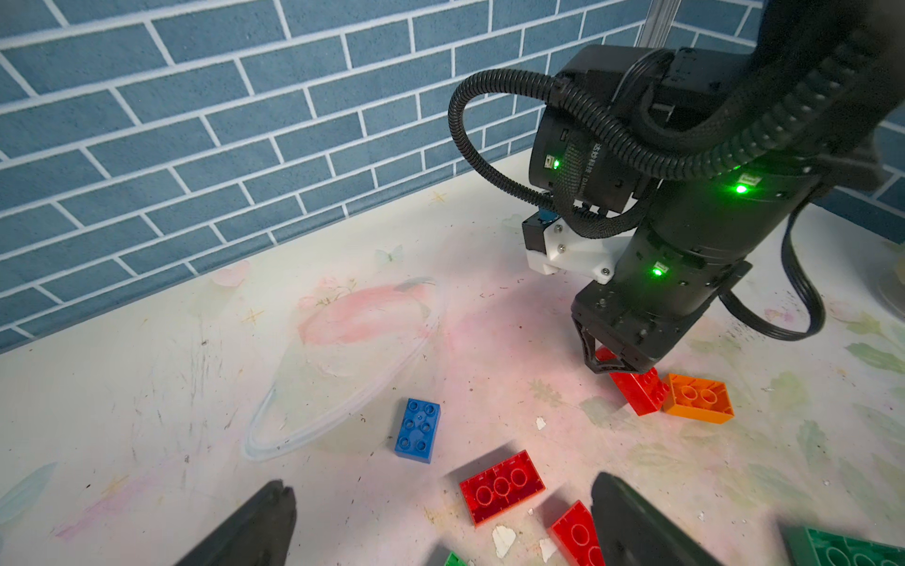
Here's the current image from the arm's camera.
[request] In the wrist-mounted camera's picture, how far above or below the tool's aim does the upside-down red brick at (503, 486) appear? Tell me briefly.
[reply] Move 15.9 cm down.
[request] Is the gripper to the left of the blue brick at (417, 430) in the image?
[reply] no
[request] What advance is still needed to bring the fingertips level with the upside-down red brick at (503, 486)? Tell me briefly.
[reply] Something like 10.9 cm.
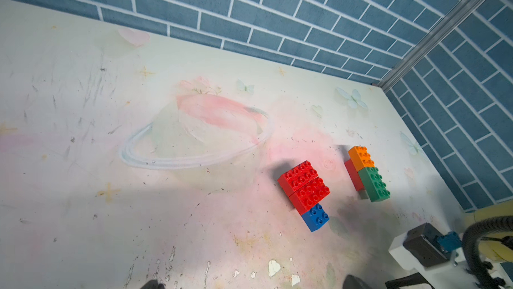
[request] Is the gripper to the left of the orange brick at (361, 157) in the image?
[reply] yes
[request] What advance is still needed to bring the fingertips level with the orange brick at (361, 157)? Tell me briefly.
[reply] Something like 29.1 cm.
